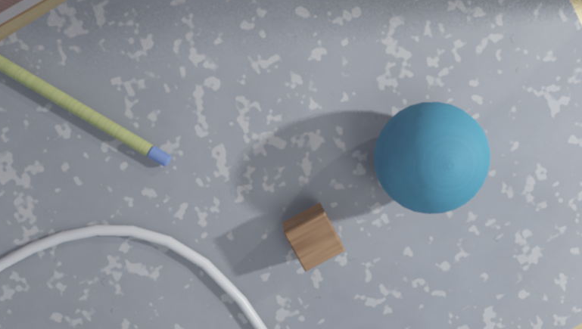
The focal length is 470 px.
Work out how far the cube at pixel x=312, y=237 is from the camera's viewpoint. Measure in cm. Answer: 24.5 cm
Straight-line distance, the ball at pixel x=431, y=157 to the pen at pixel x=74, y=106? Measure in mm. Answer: 183 mm
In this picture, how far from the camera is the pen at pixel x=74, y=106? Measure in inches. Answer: 9.8 in
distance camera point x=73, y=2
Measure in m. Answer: 0.248 m
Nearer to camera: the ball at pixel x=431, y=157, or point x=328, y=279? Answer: the ball at pixel x=431, y=157
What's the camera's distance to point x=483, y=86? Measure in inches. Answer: 10.3 in
